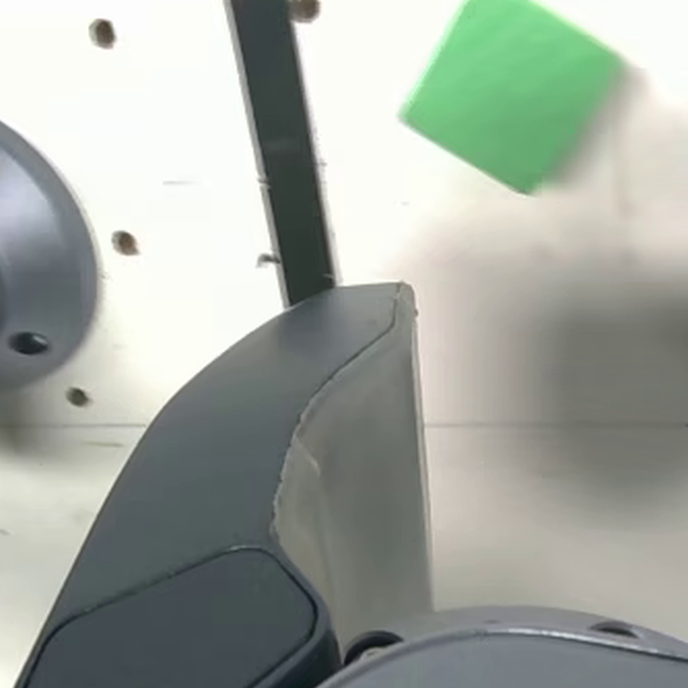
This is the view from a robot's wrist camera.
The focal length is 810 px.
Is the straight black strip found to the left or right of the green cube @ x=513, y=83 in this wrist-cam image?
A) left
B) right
A)
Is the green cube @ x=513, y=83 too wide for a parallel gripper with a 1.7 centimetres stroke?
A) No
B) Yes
B)
